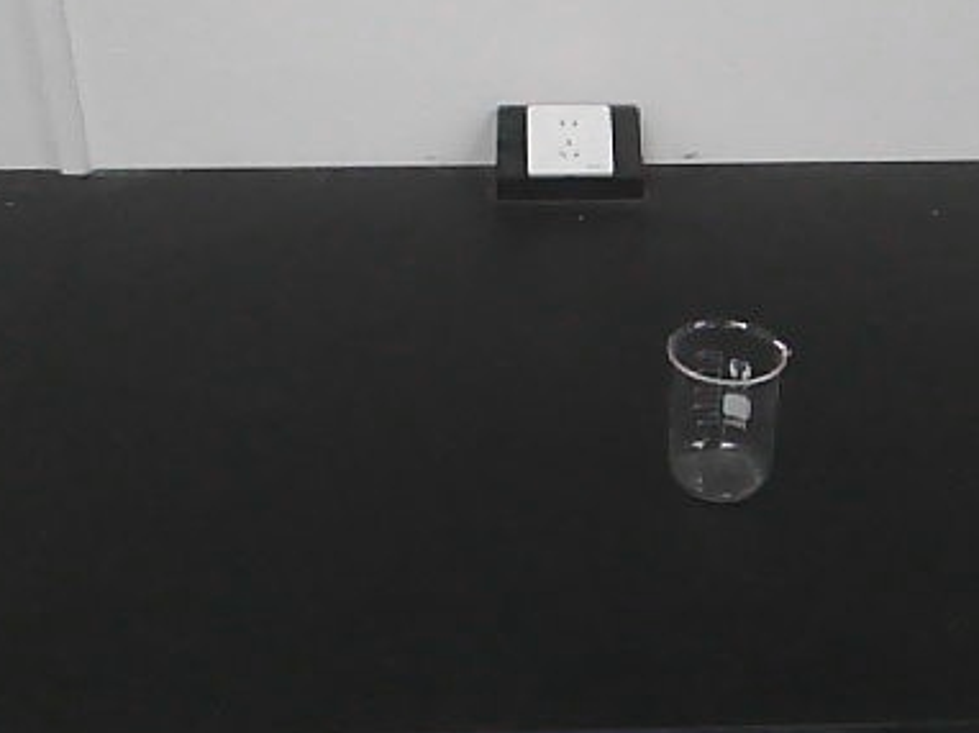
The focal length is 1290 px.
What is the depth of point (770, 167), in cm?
132.2
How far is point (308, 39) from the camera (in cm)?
125.9
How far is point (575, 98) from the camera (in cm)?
129.9
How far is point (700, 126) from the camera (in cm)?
131.6
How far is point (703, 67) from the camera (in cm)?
128.7
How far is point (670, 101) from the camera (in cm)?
130.5
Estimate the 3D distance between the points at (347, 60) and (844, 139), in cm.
51.3
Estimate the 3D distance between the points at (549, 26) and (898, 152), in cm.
38.6
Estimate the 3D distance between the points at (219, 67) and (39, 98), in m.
0.19
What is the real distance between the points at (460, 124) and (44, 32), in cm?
41.8
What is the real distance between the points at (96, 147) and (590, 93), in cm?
50.9
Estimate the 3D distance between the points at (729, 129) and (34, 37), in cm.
70.1
